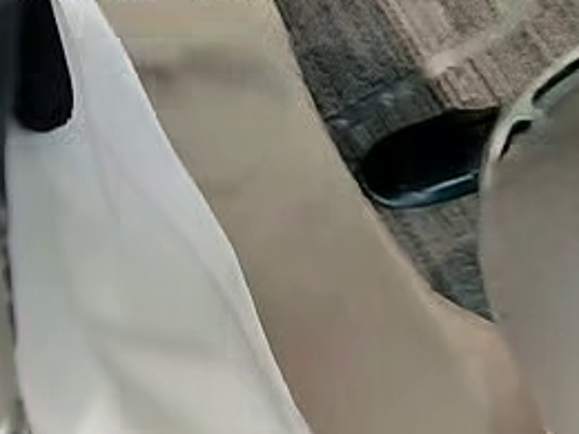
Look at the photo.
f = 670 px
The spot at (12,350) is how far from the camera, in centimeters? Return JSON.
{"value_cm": 8.6}
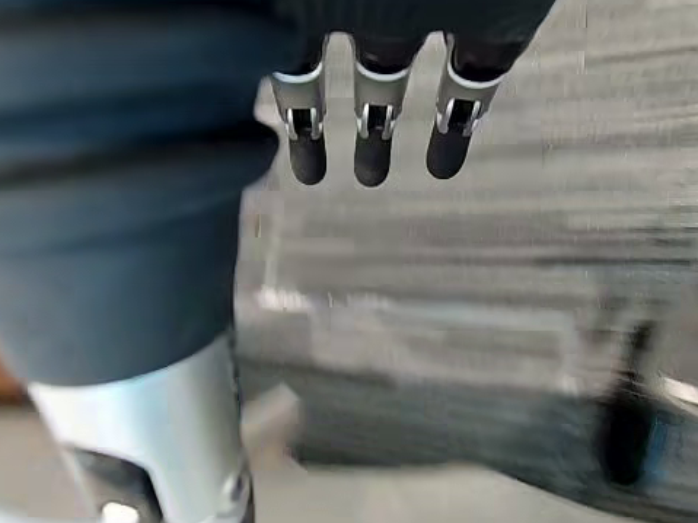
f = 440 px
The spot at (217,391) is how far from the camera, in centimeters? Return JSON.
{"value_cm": 7.7}
